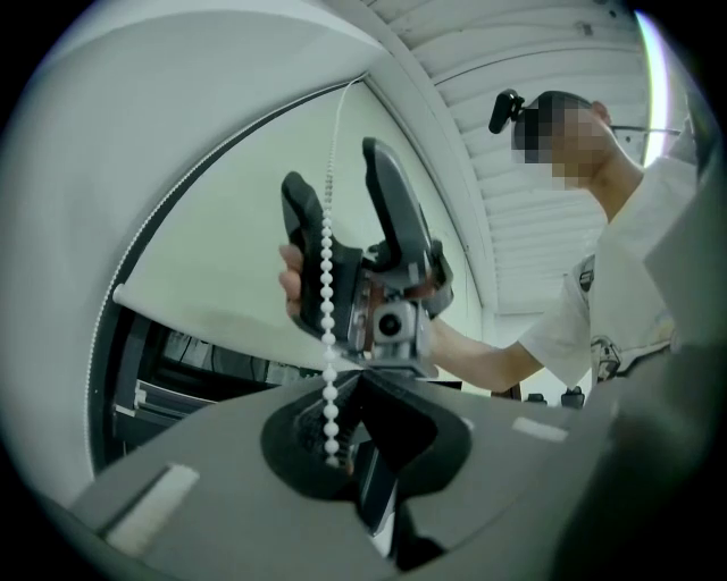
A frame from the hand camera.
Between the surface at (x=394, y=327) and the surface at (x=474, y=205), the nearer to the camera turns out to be the surface at (x=394, y=327).
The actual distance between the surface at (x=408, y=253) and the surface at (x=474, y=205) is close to 154cm.
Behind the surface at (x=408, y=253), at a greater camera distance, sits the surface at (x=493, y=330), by 228cm.
